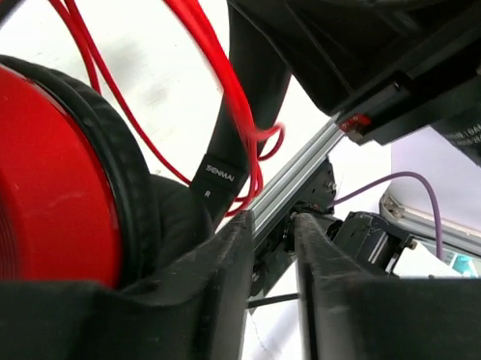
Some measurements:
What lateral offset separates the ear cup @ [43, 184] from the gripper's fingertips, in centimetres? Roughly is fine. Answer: Left: 4 cm
